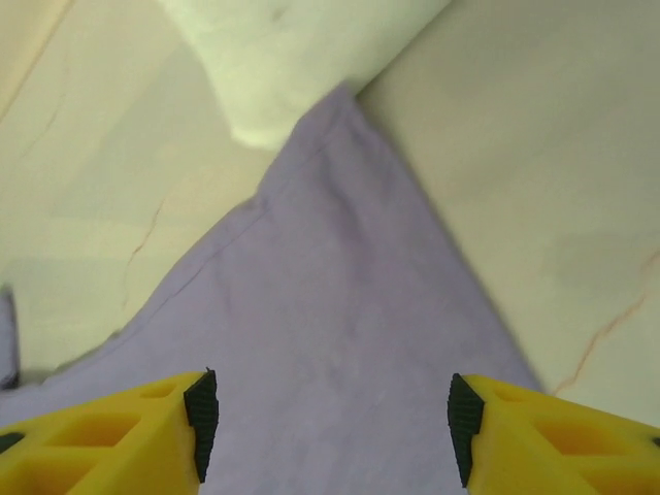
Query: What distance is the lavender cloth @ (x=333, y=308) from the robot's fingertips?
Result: 4.1 inches away.
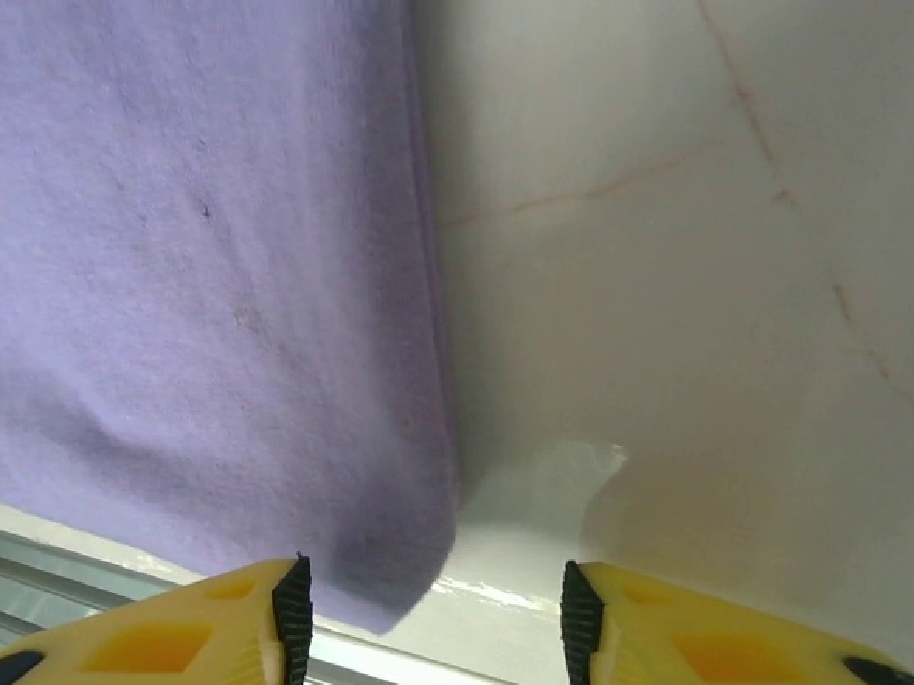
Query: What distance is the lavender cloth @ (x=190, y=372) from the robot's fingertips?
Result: 2.3 inches away.
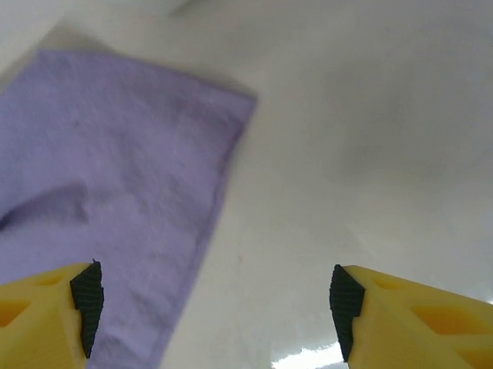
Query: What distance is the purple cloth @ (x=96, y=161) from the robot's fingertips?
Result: 3.5 inches away.
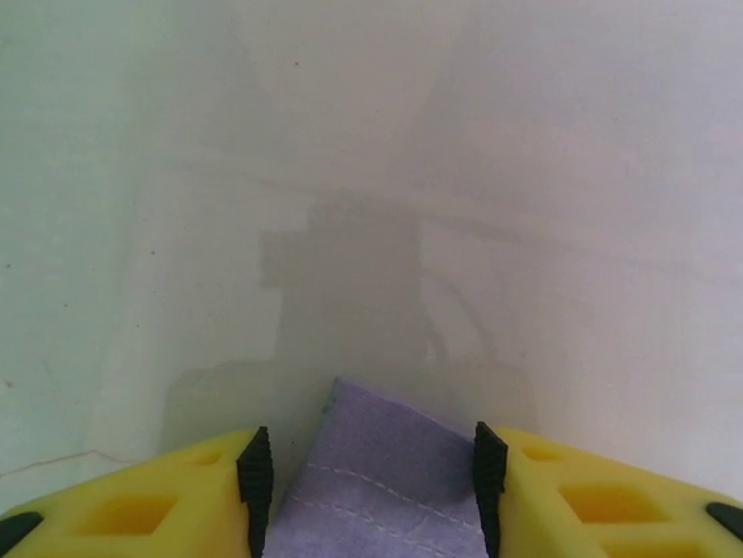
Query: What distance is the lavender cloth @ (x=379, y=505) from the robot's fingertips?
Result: 0.4 inches away.
